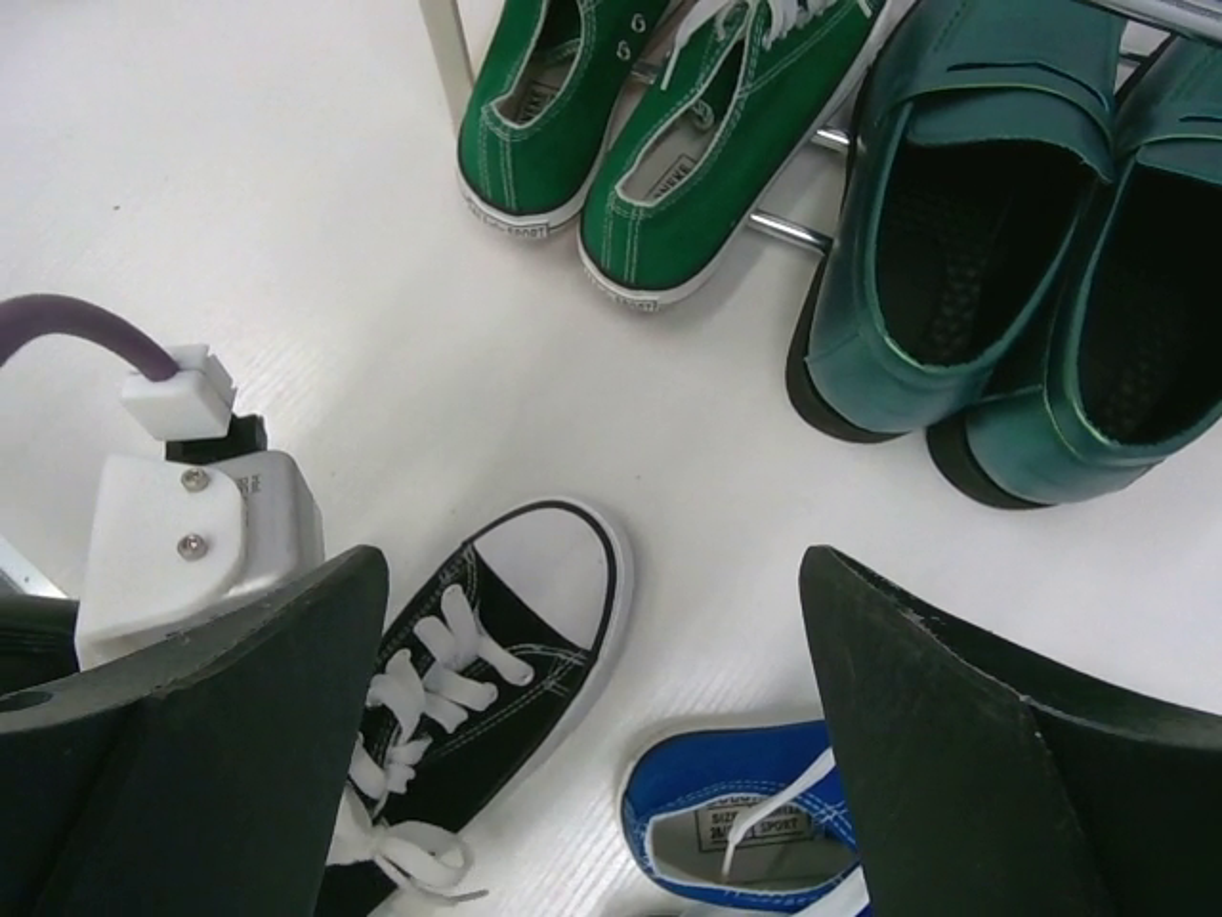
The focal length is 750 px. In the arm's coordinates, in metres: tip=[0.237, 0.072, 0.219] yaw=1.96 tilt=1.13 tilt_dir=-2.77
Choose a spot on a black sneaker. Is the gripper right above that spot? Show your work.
Black sneaker: pixel (493, 660)
Going straight down, the gripper lands at: (581, 616)
Gap right in the picture ≈ -0.035 m
Gap up in the picture ≈ -0.018 m
Picture right, in the arm's axes = (cos(yaw), sin(yaw)) = (cos(1.96), sin(1.96)) = (-0.379, 0.925)
Picture up, in the arm's axes = (-sin(yaw), cos(yaw)) = (-0.925, -0.379)
Move = gap right · picture right + gap up · picture up = -0.035 · (-0.379, 0.925) + (-0.018) · (-0.925, -0.379) = (0.030, -0.026) m
Goal = tip + move = (0.237, 0.072) + (0.030, -0.026) = (0.267, 0.046) m
Length of the move = √(0.030² + (-0.026)²) = 0.040 m
Lined up (within 0.02 m)? 0.040 ≥ 0.02, so no
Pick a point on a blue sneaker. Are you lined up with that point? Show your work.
Blue sneaker: pixel (739, 826)
Going straight down, the gripper lands at: (581, 616)
Gap right in the picture ≈ 0.057 m
Gap up in the picture ≈ -0.076 m
Picture right, in the arm's axes = (cos(yaw), sin(yaw)) = (cos(1.96), sin(1.96)) = (-0.379, 0.925)
Picture up, in the arm's axes = (-sin(yaw), cos(yaw)) = (-0.925, -0.379)
Move = gap right · picture right + gap up · picture up = 0.057 · (-0.379, 0.925) + (-0.076) · (-0.925, -0.379) = (0.049, 0.082) m
Goal = tip + move = (0.237, 0.072) + (0.049, 0.082) = (0.286, 0.154) m
Length of the move = √(0.049² + 0.082²) = 0.096 m
Lined up (within 0.02 m)? 0.096 ≥ 0.02, so no
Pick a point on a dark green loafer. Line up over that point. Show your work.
Dark green loafer: pixel (982, 119)
Going straight down, the gripper lands at: (581, 616)
Gap right in the picture ≈ 0.155 m
Gap up in the picture ≈ 0.189 m
Picture right, in the arm's axes = (cos(yaw), sin(yaw)) = (cos(1.96), sin(1.96)) = (-0.379, 0.925)
Picture up, in the arm's axes = (-sin(yaw), cos(yaw)) = (-0.925, -0.379)
Move = gap right · picture right + gap up · picture up = 0.155 · (-0.379, 0.925) + 0.189 · (-0.925, -0.379) = (-0.234, 0.072) m
Goal = tip + move = (0.237, 0.072) + (-0.234, 0.072) = (0.003, 0.144) m
Length of the move = √((-0.234)² + 0.072²) = 0.245 m
Already lined up (within 0.02 m)? 0.245 ≥ 0.02, so no
